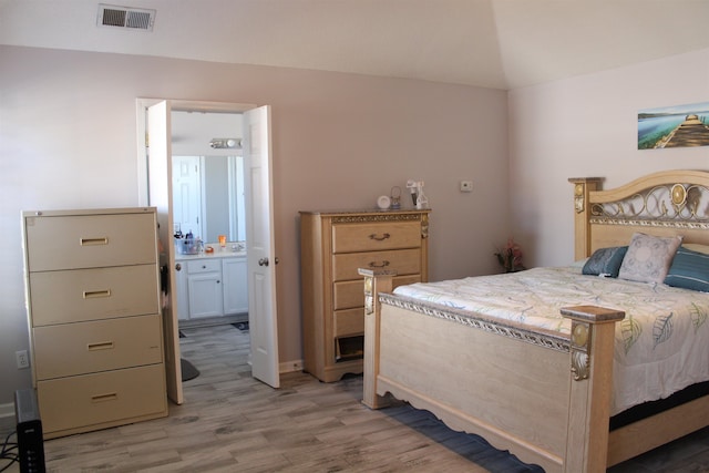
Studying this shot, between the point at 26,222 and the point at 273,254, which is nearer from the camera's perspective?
the point at 26,222

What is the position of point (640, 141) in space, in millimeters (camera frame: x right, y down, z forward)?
(2151, -716, 4539)

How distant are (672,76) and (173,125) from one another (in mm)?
4631

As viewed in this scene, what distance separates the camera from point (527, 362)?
2.67m

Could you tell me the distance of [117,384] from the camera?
365 centimetres

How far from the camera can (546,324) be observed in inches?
105

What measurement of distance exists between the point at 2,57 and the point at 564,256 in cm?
442

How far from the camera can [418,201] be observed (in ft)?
16.4

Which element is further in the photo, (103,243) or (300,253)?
(300,253)

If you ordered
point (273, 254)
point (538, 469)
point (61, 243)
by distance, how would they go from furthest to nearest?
point (273, 254), point (61, 243), point (538, 469)

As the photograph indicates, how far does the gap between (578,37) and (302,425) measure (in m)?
3.43

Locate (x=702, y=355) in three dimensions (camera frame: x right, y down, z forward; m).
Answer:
(1.73, 0.59, 3.00)

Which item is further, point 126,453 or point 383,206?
point 383,206

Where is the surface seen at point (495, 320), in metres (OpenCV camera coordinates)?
(0.67, 0.40, 2.87)

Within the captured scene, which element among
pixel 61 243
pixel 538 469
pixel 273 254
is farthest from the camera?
pixel 273 254

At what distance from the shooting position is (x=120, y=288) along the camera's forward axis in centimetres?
364

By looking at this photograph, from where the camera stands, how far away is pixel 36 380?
135 inches

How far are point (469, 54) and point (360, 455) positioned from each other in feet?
11.0

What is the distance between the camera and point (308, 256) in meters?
4.56

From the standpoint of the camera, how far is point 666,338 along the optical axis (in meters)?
2.82

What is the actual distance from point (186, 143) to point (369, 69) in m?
2.50

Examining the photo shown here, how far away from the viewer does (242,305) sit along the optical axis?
6.59 m

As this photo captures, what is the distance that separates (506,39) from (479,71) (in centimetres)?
45
